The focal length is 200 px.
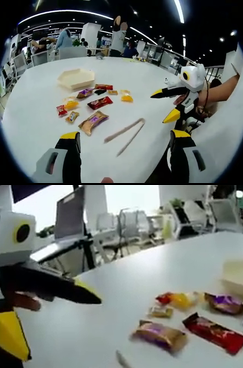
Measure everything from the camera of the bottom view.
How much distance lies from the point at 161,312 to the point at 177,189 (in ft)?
19.606

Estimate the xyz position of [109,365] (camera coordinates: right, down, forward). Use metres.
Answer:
(-0.020, 0.116, 0.245)

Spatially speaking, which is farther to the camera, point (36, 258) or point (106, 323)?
point (36, 258)

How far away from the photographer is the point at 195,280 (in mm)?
445

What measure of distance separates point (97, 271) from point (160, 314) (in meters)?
0.411

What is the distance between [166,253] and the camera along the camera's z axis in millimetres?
731

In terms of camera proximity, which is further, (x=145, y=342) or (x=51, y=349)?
(x=51, y=349)

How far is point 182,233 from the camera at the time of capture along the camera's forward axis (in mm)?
2462

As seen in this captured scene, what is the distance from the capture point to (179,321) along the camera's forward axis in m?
0.298

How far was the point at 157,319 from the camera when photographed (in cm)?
32.1

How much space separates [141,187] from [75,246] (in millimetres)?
4924

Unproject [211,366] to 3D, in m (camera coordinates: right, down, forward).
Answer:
(0.105, 0.105, 0.195)

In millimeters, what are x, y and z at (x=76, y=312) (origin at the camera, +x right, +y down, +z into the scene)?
(-101, 73, 425)

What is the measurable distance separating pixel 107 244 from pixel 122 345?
2587mm

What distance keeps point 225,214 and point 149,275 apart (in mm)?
1955

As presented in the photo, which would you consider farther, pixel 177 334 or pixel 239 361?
pixel 177 334

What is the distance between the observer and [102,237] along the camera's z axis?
228.9 centimetres

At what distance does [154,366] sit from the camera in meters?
0.222

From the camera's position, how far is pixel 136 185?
5048 millimetres

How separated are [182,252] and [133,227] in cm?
262.8

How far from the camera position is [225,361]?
0.638 ft

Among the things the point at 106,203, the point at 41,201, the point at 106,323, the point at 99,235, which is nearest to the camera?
the point at 106,323

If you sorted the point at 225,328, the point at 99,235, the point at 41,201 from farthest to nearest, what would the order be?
the point at 41,201 > the point at 99,235 > the point at 225,328
